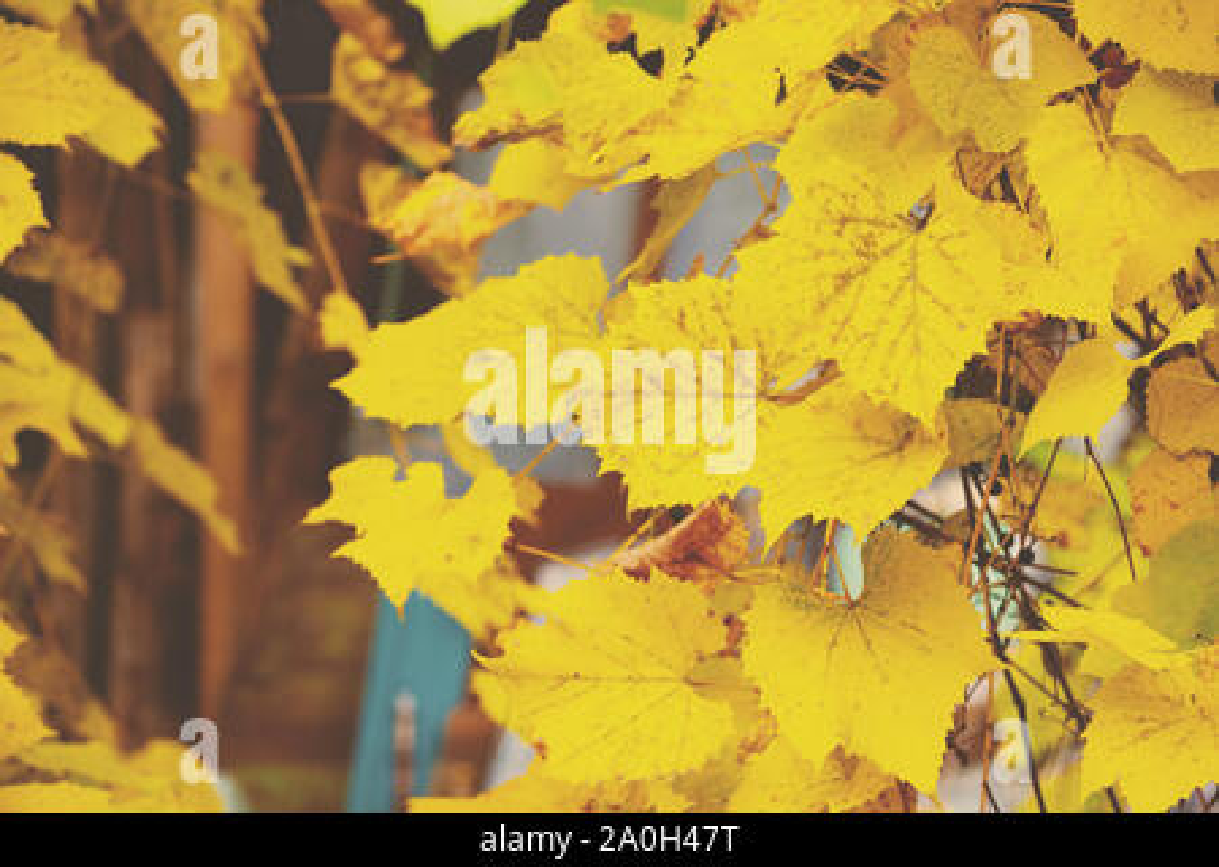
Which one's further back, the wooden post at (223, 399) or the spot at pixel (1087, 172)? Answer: The wooden post at (223, 399) is deeper.
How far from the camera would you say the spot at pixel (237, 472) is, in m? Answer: The camera is 2.431 m from the spot at pixel (237, 472).
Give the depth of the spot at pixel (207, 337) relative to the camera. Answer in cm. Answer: Somewhere near 247.8 cm.
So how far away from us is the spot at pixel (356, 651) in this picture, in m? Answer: I'd estimate 2.669 m.
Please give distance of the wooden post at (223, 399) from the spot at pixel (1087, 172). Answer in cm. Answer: They're about 175.7 cm apart.
